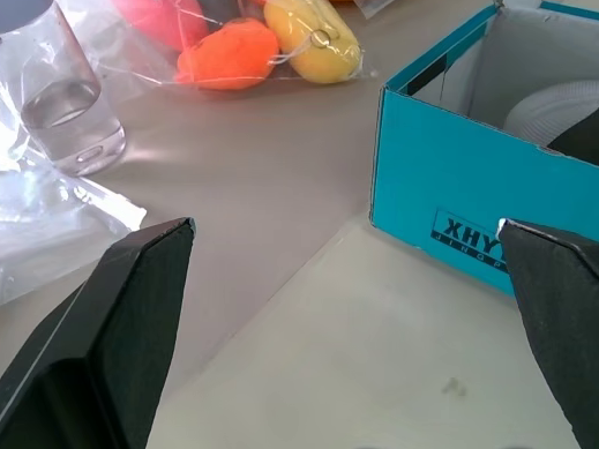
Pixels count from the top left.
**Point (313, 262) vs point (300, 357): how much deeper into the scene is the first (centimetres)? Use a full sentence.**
With point (300, 357) set to zero depth, point (313, 262) sits at 3.5 cm.

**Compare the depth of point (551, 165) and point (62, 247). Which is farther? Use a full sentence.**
Comparing how far point (551, 165) and point (62, 247) are from the camera, the farther is point (62, 247).

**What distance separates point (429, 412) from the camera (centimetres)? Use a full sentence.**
Point (429, 412) lies at roughly 19.6 cm from the camera.

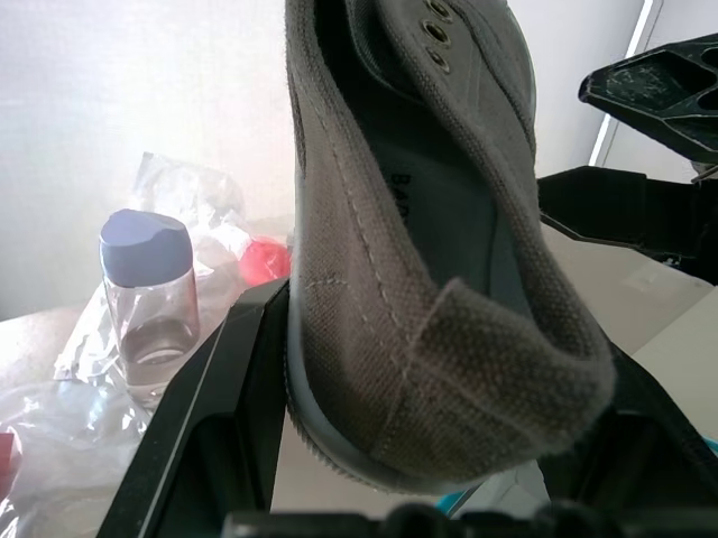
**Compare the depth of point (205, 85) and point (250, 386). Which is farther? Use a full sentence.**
Comparing how far point (205, 85) and point (250, 386) are from the camera, the farther is point (205, 85).

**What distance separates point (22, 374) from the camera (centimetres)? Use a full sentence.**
Point (22, 374) lies at roughly 30.2 cm from the camera.

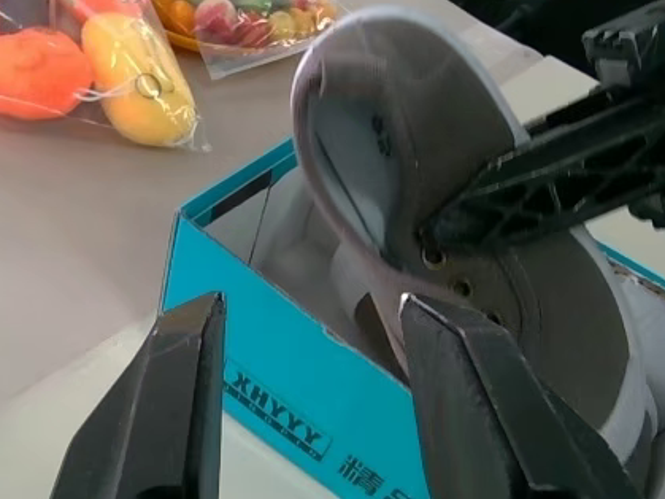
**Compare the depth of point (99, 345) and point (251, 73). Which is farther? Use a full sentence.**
Comparing how far point (99, 345) and point (251, 73) are from the camera, the farther is point (251, 73).

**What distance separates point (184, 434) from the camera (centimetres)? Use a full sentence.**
Point (184, 434) lies at roughly 6.2 cm from the camera.

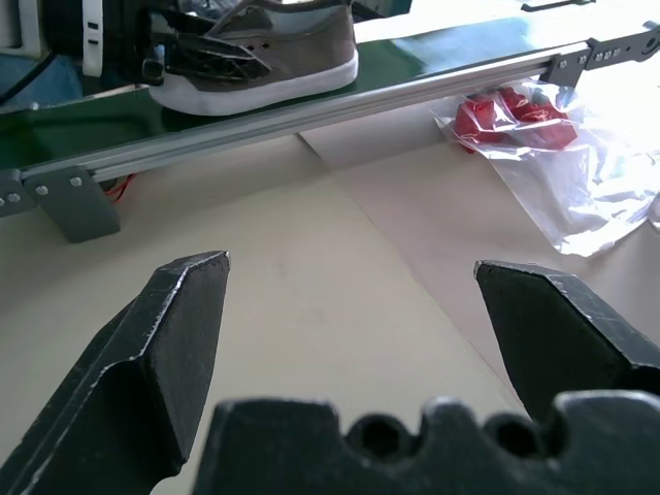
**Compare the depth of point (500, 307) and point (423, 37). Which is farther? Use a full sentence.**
Comparing how far point (500, 307) and point (423, 37) are from the camera, the farther is point (423, 37).

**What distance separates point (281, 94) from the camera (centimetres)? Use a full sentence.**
Point (281, 94) lies at roughly 31.7 cm from the camera.

